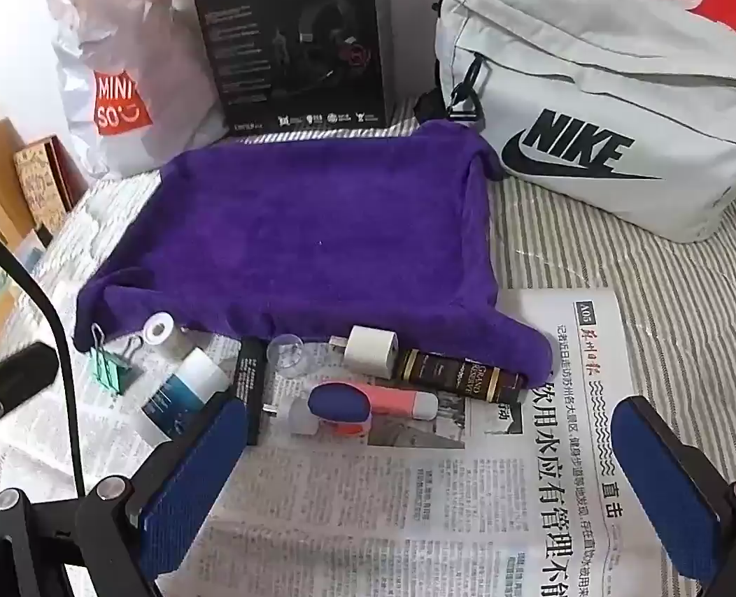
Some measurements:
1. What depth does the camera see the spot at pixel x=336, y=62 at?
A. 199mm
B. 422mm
B
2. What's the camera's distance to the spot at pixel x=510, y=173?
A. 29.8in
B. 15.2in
B
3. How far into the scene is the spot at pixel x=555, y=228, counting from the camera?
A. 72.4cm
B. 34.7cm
B
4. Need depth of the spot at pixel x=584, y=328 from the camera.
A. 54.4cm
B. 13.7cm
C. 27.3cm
C
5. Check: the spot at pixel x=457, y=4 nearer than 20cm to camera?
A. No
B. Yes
A
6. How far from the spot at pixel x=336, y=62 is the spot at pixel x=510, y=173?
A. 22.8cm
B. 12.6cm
A
